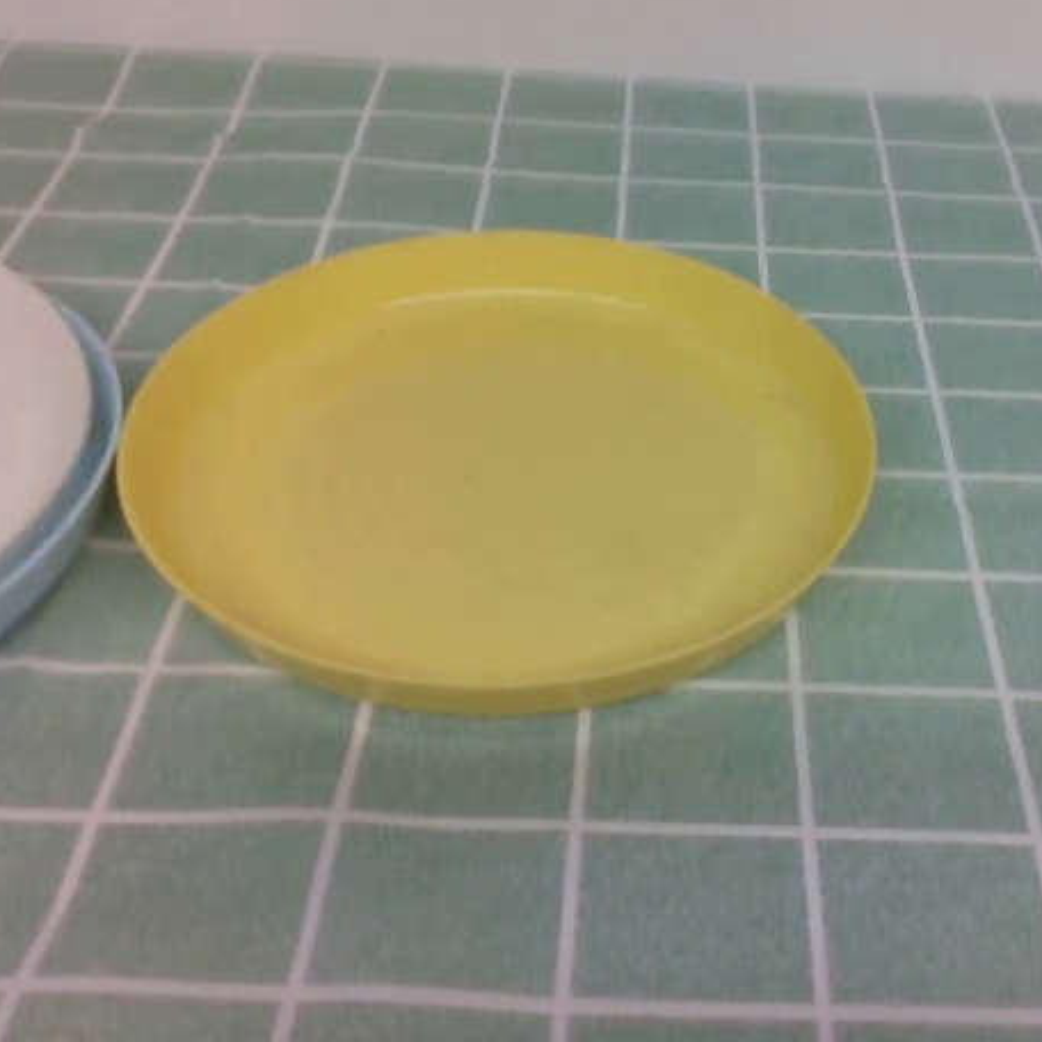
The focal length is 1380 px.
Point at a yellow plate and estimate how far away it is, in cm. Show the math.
Pixel: (494, 460)
Opposite edges: (119, 474), (874, 474)
Span in the image = 874 − 119 = 755 px
Real span ≈ 19.3 cm
Depth = focal length × real span / span in the image = 1380 × 19.3 / 755 = 35.3 cm
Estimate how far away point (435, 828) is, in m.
0.297
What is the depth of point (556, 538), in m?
0.363
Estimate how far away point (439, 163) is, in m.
0.511
